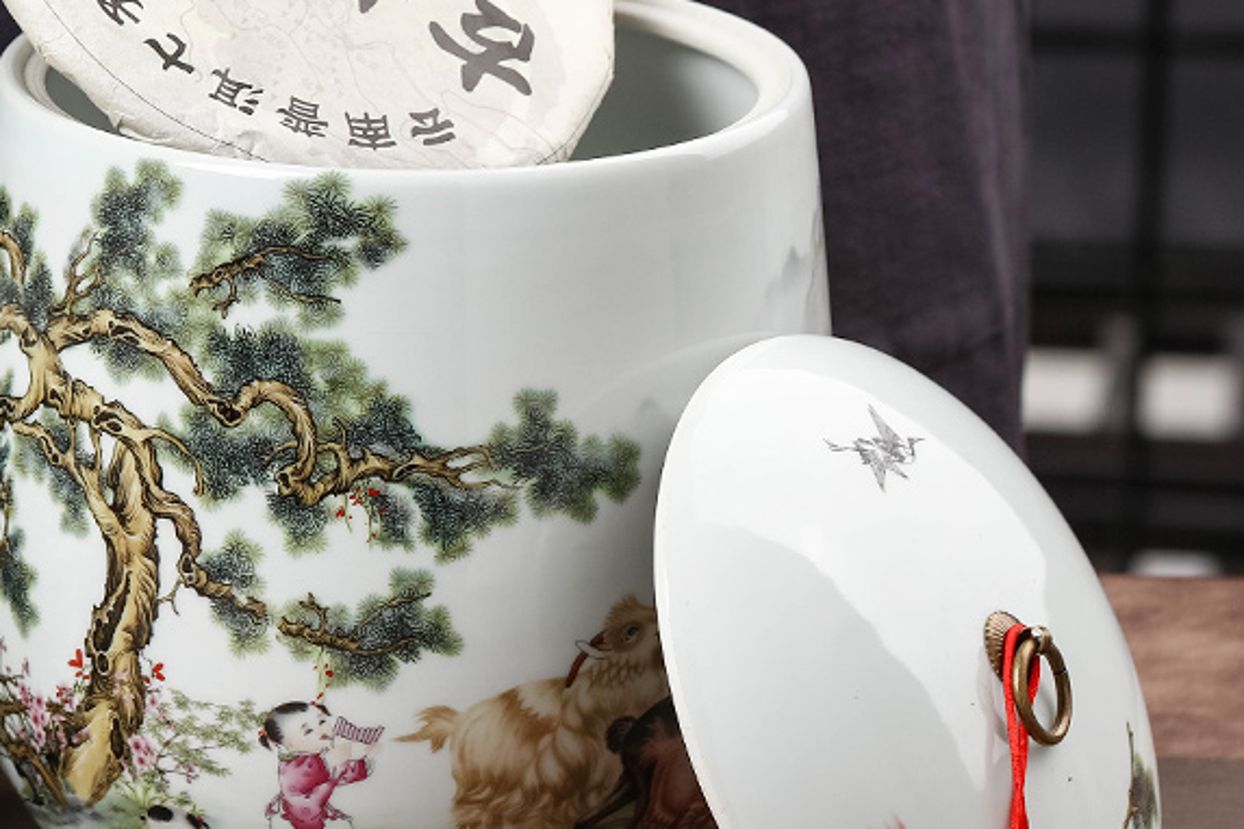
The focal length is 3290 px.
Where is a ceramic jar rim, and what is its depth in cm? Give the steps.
Pixel: (626, 5)
Edges: (7, 103), (808, 77)
Apparent size = √((808 − 7)² + (103 − 77)²) = 801 px
Physical size ≈ 23.8 cm
Depth = focal length × physical size / apparent size = 3290 × 23.8 / 801 = 97.8 cm
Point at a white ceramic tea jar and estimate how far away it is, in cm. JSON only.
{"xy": [363, 502], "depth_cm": 87.5}
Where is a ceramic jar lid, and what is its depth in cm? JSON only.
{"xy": [897, 689], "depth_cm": 85.2}
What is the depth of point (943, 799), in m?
0.851
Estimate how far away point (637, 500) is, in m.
0.896
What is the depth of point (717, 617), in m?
0.852
